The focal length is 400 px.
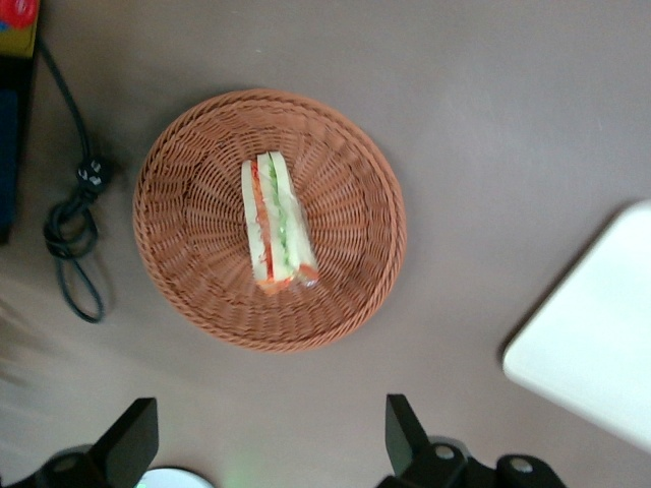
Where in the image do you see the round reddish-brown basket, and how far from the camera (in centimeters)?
[193,203], 45.8 centimeters

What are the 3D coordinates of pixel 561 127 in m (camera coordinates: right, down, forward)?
(0.250, -0.130, 0.420)

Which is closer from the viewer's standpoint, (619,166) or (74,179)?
(619,166)

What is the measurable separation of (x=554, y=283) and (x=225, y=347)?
43.3 centimetres

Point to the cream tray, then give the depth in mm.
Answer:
(600, 356), 512 mm

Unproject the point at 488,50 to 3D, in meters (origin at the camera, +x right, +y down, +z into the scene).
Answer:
(0.163, -0.202, 0.398)

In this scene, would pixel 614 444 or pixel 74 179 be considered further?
pixel 614 444

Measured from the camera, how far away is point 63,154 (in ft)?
1.49

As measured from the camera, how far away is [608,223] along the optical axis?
453 mm

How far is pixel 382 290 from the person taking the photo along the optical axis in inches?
17.22

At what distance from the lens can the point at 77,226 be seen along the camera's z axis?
0.48 m

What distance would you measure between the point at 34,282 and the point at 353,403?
1.515 ft

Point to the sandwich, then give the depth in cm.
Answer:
(275, 227), 37.3 cm

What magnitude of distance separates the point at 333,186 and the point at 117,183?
0.26 m

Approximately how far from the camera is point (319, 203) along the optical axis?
1.455ft

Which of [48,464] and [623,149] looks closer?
[48,464]

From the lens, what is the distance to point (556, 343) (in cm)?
50.8

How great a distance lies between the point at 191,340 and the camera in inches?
21.15

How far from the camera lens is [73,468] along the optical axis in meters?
0.10

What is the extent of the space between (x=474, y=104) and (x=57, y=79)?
449 mm
